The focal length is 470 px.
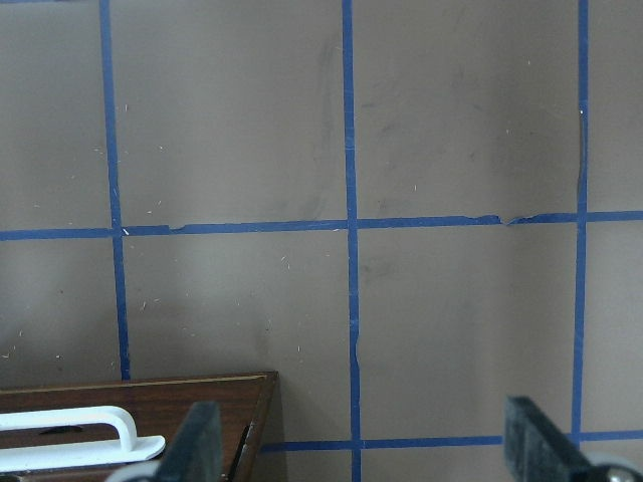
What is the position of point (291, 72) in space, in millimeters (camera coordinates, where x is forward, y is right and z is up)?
(474, -32, 173)

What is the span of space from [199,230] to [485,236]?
301mm

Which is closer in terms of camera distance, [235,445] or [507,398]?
[235,445]

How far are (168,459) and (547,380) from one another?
49.4 centimetres

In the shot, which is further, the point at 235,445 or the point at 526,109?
the point at 526,109

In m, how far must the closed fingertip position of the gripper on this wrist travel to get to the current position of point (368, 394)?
0.366

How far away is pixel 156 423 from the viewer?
0.428 m

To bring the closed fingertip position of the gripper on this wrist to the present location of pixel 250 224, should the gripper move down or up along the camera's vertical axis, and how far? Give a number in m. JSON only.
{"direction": "up", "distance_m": 0.077}

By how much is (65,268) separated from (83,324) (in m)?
0.063

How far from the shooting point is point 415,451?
20.30 inches

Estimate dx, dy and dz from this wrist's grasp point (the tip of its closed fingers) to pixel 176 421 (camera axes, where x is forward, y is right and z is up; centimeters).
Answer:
(26.9, -14.7, -10.7)

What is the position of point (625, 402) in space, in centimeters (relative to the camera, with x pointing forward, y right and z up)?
(51.0, 33.2, -17.5)

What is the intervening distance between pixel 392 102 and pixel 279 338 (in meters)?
0.274

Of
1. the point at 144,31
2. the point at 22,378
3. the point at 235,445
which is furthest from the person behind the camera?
the point at 22,378

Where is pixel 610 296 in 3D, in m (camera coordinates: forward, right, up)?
(0.498, 0.307, -0.058)

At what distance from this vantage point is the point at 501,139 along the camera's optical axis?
1.581ft

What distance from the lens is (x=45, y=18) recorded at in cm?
46.8

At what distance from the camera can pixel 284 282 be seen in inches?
19.54

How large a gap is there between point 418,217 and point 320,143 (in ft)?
0.419

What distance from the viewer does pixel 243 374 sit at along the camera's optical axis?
1.649ft

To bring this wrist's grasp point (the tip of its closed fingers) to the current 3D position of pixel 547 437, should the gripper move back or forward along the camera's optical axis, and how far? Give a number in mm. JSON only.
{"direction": "back", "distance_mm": 42}

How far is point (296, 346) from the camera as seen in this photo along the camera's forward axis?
19.81 inches

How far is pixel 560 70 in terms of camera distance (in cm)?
47.5

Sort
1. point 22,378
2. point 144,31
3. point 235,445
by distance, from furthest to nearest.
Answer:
1. point 22,378
2. point 144,31
3. point 235,445

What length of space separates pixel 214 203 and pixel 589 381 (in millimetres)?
447

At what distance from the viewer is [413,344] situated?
503mm

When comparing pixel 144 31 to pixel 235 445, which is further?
pixel 144 31
